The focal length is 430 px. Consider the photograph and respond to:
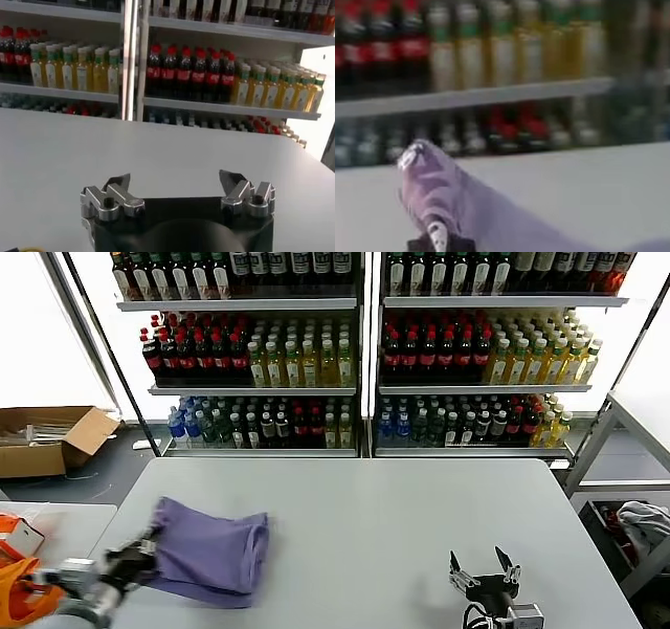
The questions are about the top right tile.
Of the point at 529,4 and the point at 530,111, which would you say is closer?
the point at 529,4

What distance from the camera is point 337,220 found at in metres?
0.447

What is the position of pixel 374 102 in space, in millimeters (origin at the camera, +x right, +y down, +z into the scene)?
(-316, -59, 1031)

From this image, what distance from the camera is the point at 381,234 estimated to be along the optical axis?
0.426 metres

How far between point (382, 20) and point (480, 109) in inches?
16.38

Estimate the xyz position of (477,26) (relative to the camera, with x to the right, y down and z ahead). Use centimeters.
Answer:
(-6.4, -23.8, 105.7)

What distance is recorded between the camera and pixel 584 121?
1239 millimetres

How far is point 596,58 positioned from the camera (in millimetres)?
1107

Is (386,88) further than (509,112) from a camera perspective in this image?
No

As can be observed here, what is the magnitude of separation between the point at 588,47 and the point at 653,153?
0.564 m

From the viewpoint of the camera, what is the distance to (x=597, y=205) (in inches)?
18.75

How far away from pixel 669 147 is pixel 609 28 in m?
0.570

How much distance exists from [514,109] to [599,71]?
268 millimetres

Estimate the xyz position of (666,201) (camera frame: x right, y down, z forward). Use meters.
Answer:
(0.164, 0.078, 0.482)

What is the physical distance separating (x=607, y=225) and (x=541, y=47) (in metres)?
0.697

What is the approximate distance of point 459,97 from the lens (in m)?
1.060

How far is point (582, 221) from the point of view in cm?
45.0

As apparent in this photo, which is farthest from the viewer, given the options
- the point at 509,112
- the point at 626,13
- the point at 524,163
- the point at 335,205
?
the point at 509,112

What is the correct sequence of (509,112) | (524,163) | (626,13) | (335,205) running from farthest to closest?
(509,112) → (626,13) → (524,163) → (335,205)

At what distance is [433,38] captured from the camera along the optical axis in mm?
1034

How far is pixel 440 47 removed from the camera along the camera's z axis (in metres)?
1.036

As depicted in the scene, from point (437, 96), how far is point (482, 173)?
1.791ft

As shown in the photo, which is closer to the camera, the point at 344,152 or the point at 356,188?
the point at 356,188
